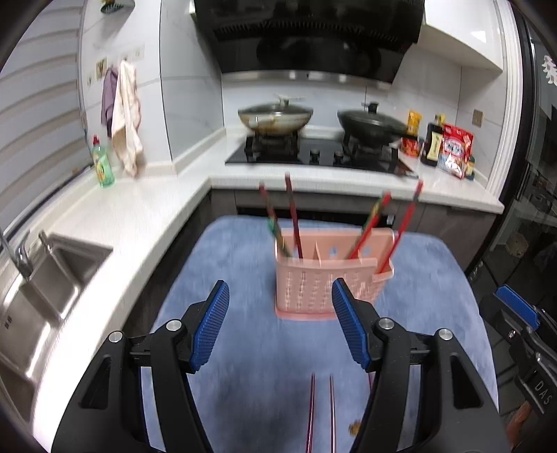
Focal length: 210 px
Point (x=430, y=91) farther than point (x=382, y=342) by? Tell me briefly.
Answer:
Approximately 764 millimeters.
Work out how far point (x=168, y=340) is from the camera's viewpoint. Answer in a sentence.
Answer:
The depth is 64 millimeters.
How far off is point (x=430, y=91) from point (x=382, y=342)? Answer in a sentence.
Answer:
The distance is about 1417 millimeters.
